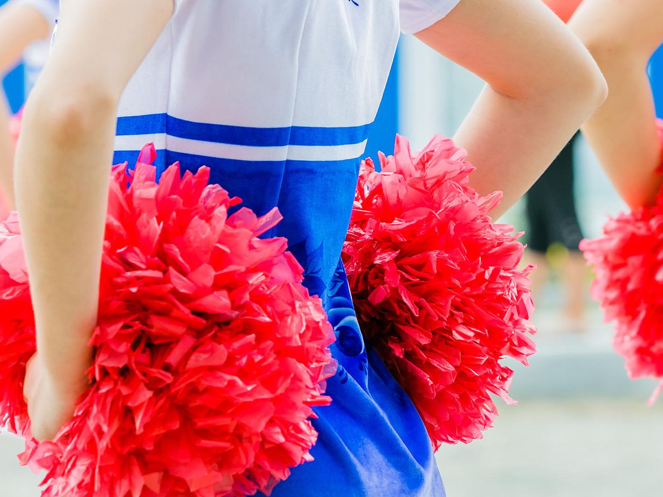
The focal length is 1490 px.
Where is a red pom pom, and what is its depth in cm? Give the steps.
Location: (438, 285)
Edge pixels: (398, 136), (475, 436)
Apparent span = sqrt((475 - 398)^2 + (436 - 136)^2) = 310 px
Physical span ≈ 28.0 cm
Distance from the camera = focal length * physical span / apparent span = 1490 * 28.0 / 310 = 134.6 cm
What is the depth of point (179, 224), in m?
1.138
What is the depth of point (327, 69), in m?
1.207
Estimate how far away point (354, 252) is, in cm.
137.0
